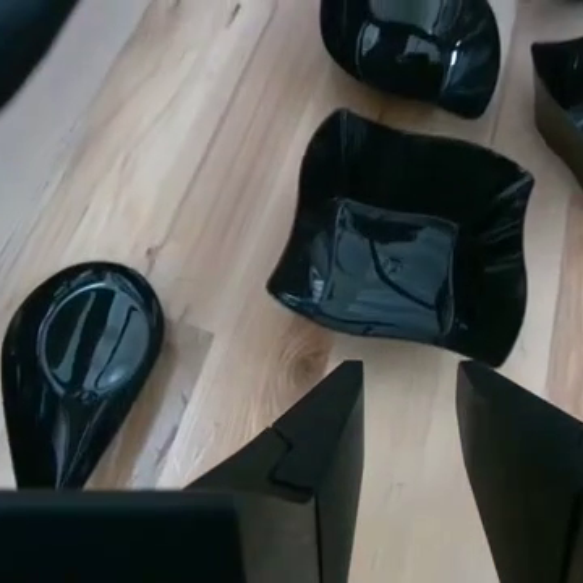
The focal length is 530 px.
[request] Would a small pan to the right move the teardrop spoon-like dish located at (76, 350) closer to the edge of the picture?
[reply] yes
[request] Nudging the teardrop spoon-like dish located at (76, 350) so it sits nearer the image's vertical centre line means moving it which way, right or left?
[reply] right
